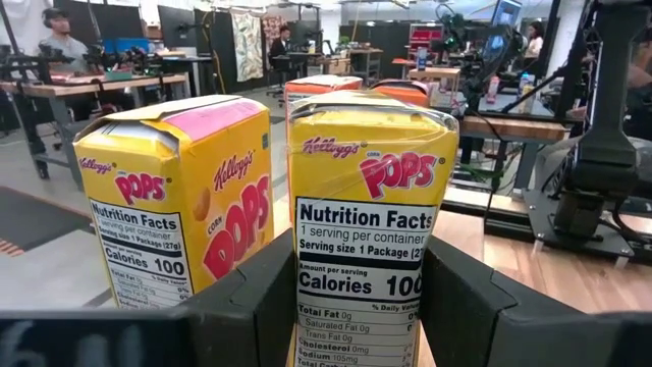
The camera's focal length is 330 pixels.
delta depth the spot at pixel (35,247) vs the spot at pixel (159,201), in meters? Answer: 1.92
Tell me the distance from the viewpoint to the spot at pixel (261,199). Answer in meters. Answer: 0.16
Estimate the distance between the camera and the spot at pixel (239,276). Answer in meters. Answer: 0.07
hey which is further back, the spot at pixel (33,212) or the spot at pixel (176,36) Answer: spot at pixel (176,36)
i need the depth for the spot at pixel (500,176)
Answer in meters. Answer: 2.62
